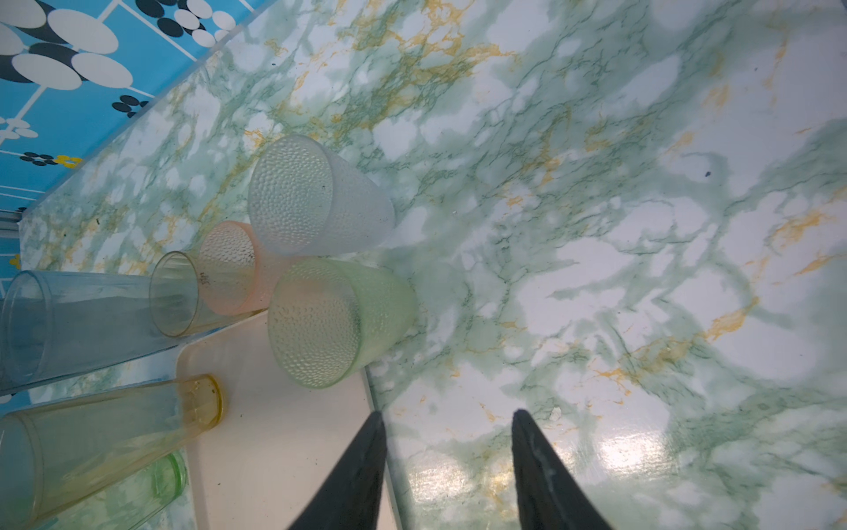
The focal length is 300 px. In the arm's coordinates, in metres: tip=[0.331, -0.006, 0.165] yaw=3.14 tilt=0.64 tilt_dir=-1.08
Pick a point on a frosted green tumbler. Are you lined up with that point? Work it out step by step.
Frosted green tumbler: at (330, 321)
Spot straight below the gripper: (507, 339)
Offset right in the picture ≈ -0.096 m
Offset up in the picture ≈ 0.020 m
Picture right, in the arm's axes = (cos(yaw), sin(yaw)) = (cos(3.14), sin(3.14)) = (-1.000, 0.002)
Picture up, in the arm's axes = (-sin(yaw), cos(yaw)) = (-0.002, -1.000)
Move = offset right × picture right + offset up × picture up = -0.096 × (-1.000, 0.002) + 0.020 × (-0.002, -1.000) = (0.096, -0.020) m
Goal = tip + move = (0.331, -0.006) + (0.096, -0.020) = (0.427, -0.026) m
Length of the move = √(0.096² + (-0.020)²) = 0.098 m
Lined up (within 0.02 m)? 0.098 ≥ 0.02, so no
